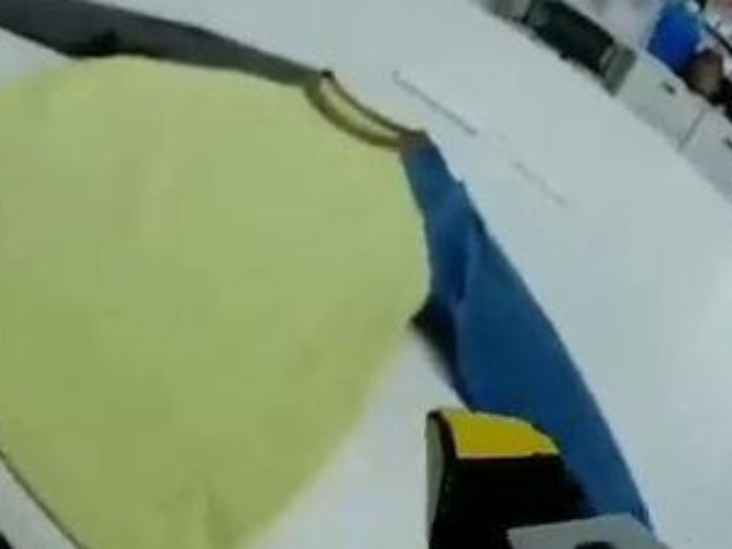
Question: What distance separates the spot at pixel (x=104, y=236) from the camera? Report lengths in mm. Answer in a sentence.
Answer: The camera is 284 mm from the spot at pixel (x=104, y=236).

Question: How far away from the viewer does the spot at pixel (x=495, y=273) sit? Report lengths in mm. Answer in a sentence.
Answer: It's 417 mm away.

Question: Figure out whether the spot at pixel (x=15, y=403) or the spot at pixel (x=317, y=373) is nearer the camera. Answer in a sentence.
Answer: The nearer one is the spot at pixel (x=15, y=403).

